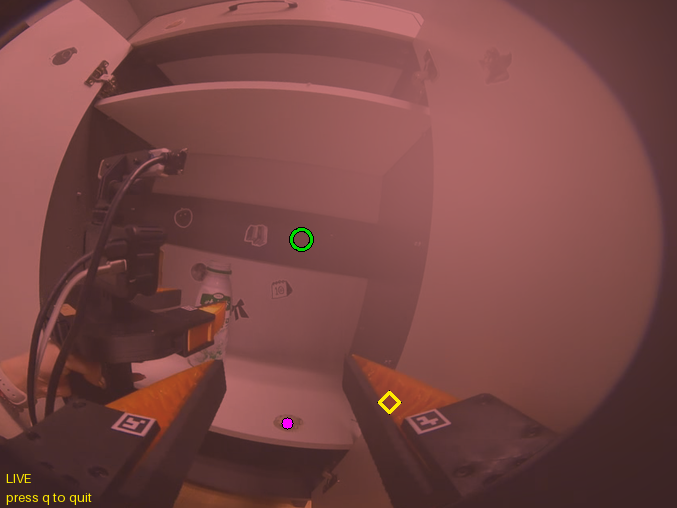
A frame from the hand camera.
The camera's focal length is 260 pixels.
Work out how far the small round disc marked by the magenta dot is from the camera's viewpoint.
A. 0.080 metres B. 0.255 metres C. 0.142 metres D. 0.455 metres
B
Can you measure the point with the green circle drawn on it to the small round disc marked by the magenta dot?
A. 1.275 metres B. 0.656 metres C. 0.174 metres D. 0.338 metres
D
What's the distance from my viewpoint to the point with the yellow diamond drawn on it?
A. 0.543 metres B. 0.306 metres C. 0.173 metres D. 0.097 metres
D
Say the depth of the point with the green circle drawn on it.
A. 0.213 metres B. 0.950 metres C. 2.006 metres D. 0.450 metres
D
